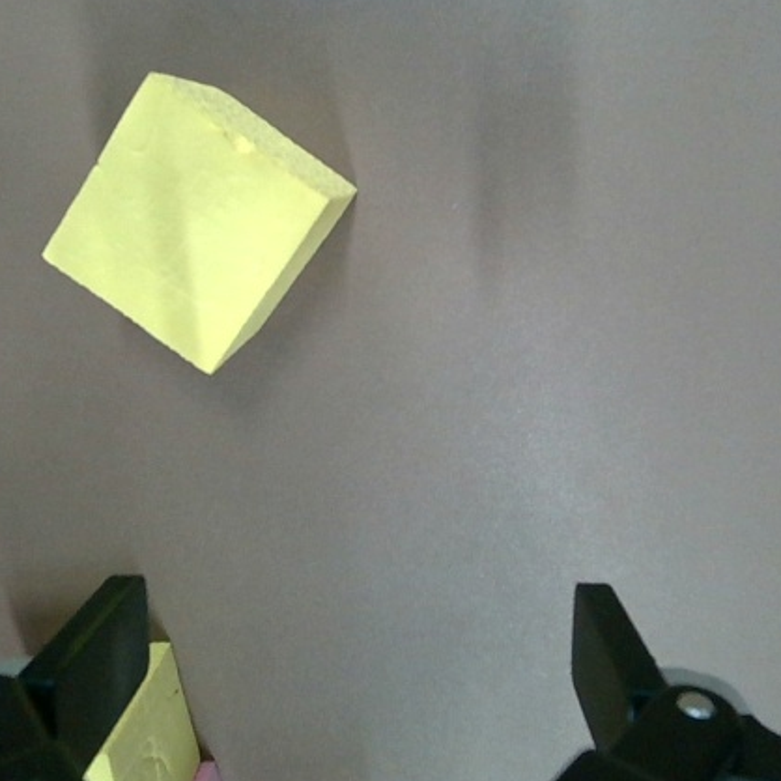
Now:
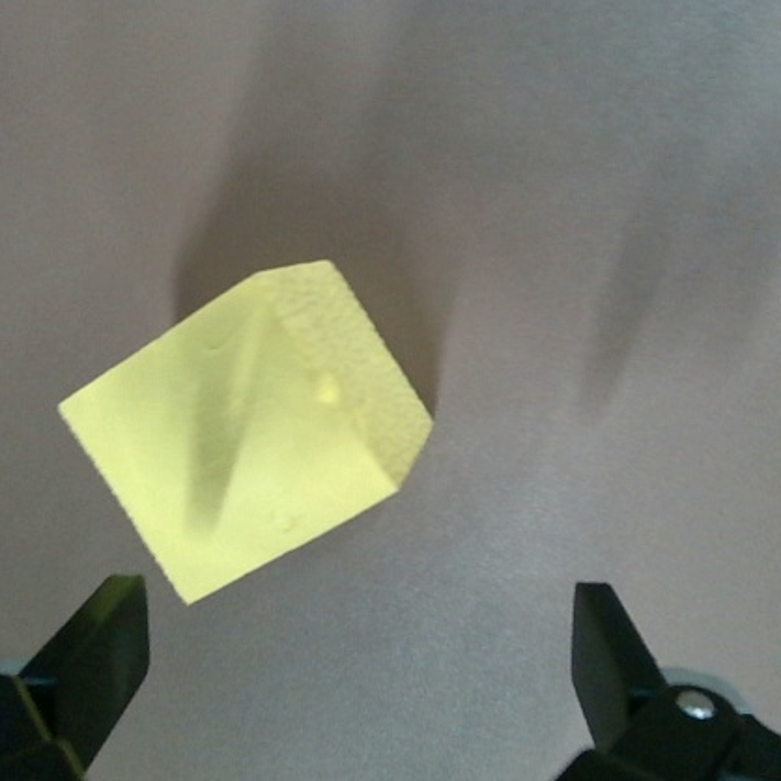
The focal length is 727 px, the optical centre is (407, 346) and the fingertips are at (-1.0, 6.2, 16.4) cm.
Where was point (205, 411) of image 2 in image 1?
[157, 205]
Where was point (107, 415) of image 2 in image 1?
[83, 245]
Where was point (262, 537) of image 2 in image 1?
[241, 286]
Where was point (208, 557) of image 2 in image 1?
[205, 325]
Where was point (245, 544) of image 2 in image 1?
[230, 299]
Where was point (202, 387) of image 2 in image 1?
[147, 186]
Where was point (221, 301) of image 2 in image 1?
[133, 105]
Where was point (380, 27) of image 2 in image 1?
out of view
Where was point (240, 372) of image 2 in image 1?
[171, 160]
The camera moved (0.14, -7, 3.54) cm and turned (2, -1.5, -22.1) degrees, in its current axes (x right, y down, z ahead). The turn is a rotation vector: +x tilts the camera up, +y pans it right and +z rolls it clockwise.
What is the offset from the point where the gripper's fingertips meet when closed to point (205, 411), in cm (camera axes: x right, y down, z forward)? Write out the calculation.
Match in image 1: (157, 205)
Lens distortion: small
Corrected for the turn = (157, 205) rotated by (-2, 1.5, 22.1) degrees = (245, 153)
Disparity in y = 153 − 411 = -258 px
Pixels from centre = 153 − 346 = -193 px
Depth = (focal length × move down − pixels from centre × move ahead) / disparity = (727 × (-7) − (-193) × 3.54) / (-258) = (-5089 − (-683.22)) / (-258) = -4405.78 / (-258) = 17.1 cm
Right of the camera = (x − centre x) × depth / focal length = (205 − 407) × 17.1 / 727 = -4.8 cm
Down from the camera = (y − centre y) × depth / focal length = (411 − 346) × 17.1 / 727 = 1.5 cm
From the fingertips = (right, down, depth) − fingertips = (-4.8, 1.5, 17.1) − (-1.0, 6.2, 16.4) = (-3.8, -4.7, 0.7) cm
Would closing now pinch that exact spot? no
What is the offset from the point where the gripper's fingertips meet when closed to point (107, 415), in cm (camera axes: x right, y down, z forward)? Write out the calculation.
Match in image 1: (83, 245)
Lens distortion: small
Corrected for the turn = (83, 245) rotated by (-2, 1.5, 22.1) degrees = (163, 162)
Disparity in y = 162 − 415 = -253 px
Pixels from centre = 162 − 346 = -184 px
Depth = (focal length × move down − pixels from centre × move ahead) / disparity = (727 × (-7) − (-184) × 3.54) / (-253) = (-5089 − (-651.36)) / (-253) = -4437.64 / (-253) = 17.5 cm
Right of the camera = (x − centre x) × depth / focal length = (107 − 407) × 17.5 / 727 = -7.2 cm
Down from the camera = (y − centre y) × depth / focal length = (415 − 346) × 17.5 / 727 = 1.7 cm
From the fingertips = (right, down, depth) − fingertips = (-7.2, 1.7, 17.5) − (-1.0, 6.2, 16.4) = (-6.2, -4.5, 1.1) cm
Would closing now pinch that exact spot? no
